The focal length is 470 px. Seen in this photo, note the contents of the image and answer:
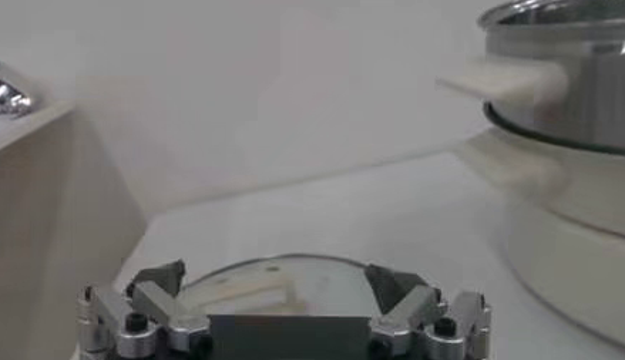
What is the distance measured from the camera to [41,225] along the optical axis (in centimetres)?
73.8

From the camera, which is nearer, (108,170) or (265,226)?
(265,226)

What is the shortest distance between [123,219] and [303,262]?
37.4 cm

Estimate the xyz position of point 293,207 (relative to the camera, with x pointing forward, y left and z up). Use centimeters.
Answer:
(65.2, 2.7, -3.7)

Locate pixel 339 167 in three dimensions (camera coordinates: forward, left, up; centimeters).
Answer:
(73.0, -3.9, 2.0)

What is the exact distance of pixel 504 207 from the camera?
1.796ft

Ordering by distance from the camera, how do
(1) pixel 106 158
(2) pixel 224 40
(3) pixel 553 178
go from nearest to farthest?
(3) pixel 553 178 < (2) pixel 224 40 < (1) pixel 106 158

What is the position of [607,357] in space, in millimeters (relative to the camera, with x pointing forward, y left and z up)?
(344, -197, -119)

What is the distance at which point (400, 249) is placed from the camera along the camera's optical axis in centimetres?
51.1

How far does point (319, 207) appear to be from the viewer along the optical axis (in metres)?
0.638

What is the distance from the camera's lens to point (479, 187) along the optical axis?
601mm

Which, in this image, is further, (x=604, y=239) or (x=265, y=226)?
(x=265, y=226)

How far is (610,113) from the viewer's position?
26.8 cm

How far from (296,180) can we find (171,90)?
235 mm

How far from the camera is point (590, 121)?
0.279 meters

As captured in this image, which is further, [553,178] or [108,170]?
[108,170]

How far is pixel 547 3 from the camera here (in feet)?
1.390

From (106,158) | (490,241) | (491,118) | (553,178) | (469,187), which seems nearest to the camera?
(553,178)

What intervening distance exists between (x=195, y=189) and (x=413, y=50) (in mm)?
388

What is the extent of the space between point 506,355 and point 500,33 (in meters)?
0.228

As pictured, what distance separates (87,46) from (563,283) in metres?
0.640

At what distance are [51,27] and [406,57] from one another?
1.687 ft

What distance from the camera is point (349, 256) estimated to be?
0.519m
